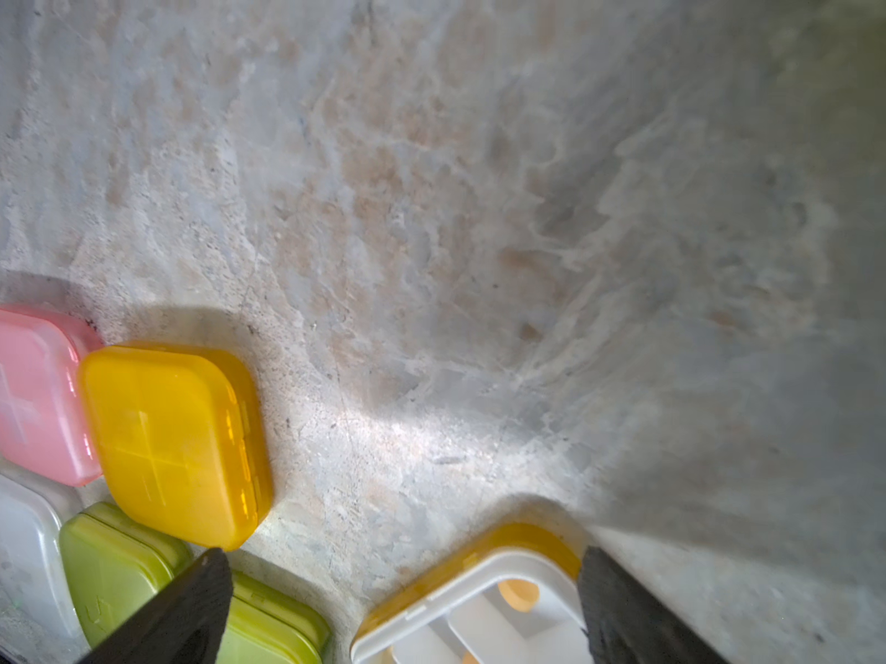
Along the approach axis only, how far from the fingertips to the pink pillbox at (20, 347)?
74 mm.
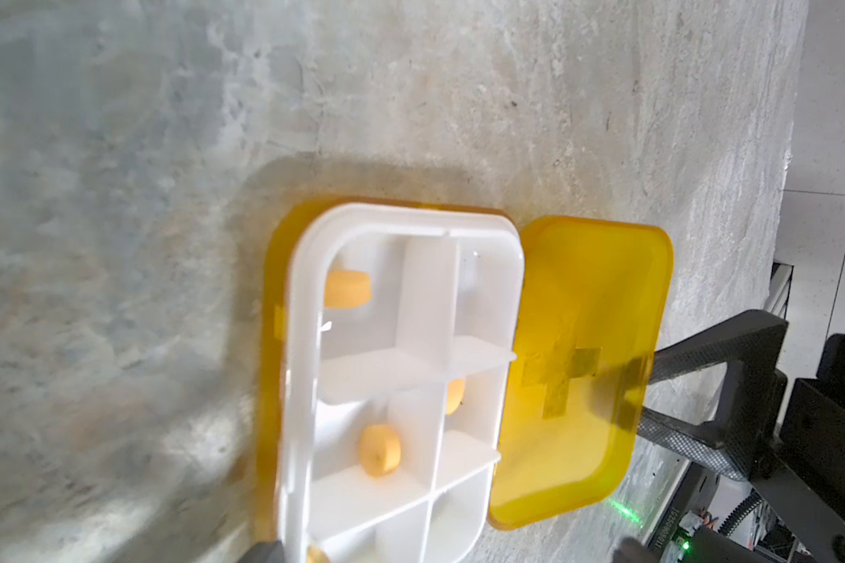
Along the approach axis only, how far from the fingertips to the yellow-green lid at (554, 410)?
64 mm.
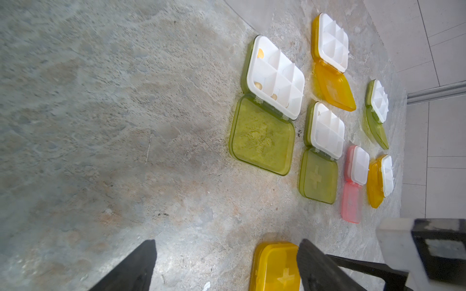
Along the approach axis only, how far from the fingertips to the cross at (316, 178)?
145 mm.
